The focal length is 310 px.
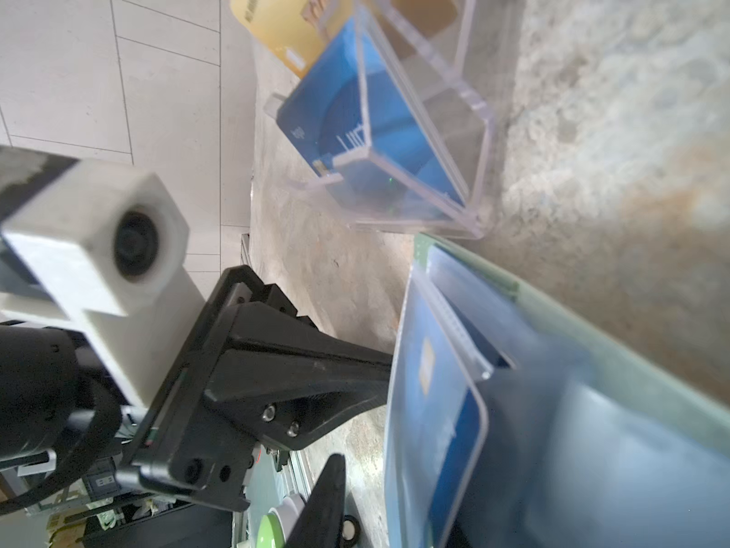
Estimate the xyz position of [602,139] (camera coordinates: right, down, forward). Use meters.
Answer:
(0.054, -0.028, 0.071)

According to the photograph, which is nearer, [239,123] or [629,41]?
[629,41]

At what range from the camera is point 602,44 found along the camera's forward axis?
2.84 inches

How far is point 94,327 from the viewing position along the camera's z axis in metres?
0.091

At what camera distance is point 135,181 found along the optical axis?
92mm

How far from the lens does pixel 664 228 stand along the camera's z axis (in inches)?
2.40

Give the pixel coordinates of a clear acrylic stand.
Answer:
[420, 141]

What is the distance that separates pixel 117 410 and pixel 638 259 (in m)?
0.204

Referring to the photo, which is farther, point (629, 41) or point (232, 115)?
point (232, 115)

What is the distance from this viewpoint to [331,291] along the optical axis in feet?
0.722

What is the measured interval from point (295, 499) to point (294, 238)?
0.762ft

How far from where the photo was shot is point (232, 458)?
132 mm

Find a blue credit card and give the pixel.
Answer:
[435, 408]

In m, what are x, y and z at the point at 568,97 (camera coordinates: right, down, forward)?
(0.050, -0.040, 0.078)

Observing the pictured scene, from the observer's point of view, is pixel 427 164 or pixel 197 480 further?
pixel 197 480

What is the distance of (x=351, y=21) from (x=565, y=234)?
2.78 inches

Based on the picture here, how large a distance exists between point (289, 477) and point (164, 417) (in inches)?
10.37

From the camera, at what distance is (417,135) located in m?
0.084

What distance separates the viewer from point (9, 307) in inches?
3.42
